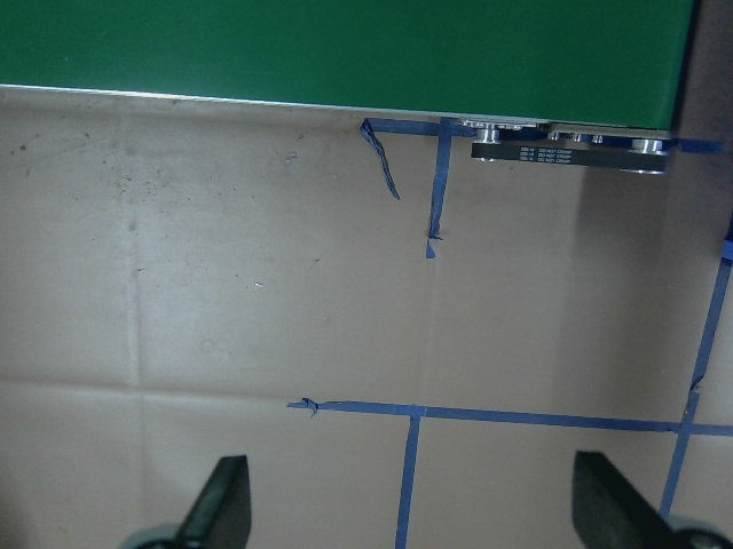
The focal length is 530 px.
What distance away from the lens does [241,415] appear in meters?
0.47

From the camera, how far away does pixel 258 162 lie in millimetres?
417

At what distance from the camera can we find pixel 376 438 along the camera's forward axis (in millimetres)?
476

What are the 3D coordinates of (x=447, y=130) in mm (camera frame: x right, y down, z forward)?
(60, -110, 407)

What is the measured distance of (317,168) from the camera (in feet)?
1.37

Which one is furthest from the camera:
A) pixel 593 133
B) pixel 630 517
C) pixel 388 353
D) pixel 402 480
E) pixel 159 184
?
pixel 402 480

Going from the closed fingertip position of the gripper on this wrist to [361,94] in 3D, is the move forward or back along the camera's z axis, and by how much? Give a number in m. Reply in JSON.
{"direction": "forward", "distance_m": 0.175}

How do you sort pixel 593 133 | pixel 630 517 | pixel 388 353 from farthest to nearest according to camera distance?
pixel 388 353 > pixel 593 133 > pixel 630 517

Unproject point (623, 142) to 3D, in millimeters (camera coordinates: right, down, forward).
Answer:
(164, -85, 342)

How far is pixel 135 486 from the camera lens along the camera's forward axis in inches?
19.40

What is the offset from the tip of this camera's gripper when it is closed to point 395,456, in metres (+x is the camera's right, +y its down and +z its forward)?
(0.012, 0.107, 0.320)

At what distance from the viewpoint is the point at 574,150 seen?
346 mm

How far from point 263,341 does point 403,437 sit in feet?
0.49

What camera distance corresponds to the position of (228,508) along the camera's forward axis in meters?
0.12

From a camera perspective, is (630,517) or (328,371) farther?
(328,371)

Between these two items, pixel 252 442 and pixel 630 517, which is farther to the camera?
pixel 252 442

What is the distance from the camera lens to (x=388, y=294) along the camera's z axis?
442 millimetres

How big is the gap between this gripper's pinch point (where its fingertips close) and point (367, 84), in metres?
0.25

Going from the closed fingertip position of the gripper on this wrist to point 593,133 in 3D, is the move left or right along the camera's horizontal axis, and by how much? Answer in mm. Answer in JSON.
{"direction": "right", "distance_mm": 129}

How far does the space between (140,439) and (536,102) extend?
0.43 metres

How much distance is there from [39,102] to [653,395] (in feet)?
1.82

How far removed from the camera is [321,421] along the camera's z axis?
47.2 centimetres

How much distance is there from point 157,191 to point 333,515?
329 millimetres

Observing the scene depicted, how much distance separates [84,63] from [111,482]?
36.7 centimetres

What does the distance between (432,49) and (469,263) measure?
173 mm

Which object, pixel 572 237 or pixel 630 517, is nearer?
pixel 630 517

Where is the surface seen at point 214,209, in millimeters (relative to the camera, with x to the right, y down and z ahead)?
(-123, -52, 427)
